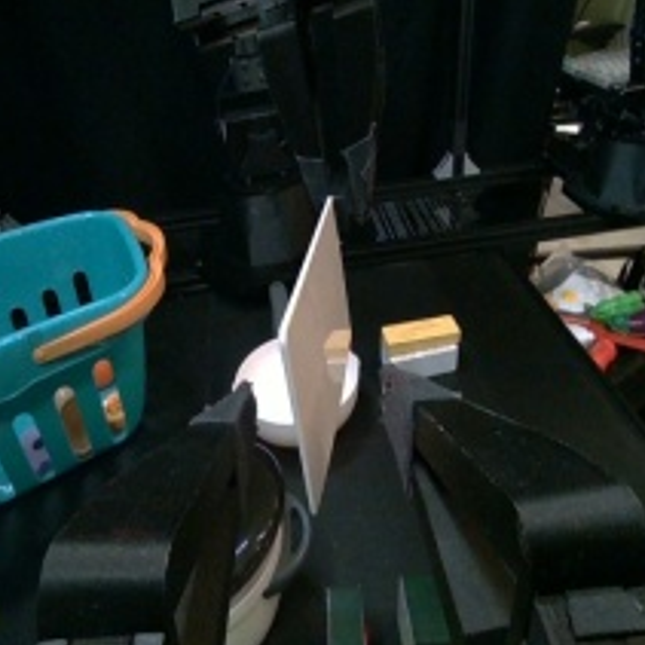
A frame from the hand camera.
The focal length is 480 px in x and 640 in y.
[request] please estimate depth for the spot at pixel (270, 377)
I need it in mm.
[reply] Around 425 mm.
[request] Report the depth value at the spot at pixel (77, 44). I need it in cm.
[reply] Maybe 65.3 cm.
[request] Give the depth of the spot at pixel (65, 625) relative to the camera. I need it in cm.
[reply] Maybe 6.8 cm.
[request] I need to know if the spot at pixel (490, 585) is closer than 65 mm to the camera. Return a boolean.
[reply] false
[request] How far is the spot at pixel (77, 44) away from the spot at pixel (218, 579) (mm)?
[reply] About 719 mm apart.
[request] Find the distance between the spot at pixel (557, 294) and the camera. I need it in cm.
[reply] I'd say 64.2 cm.
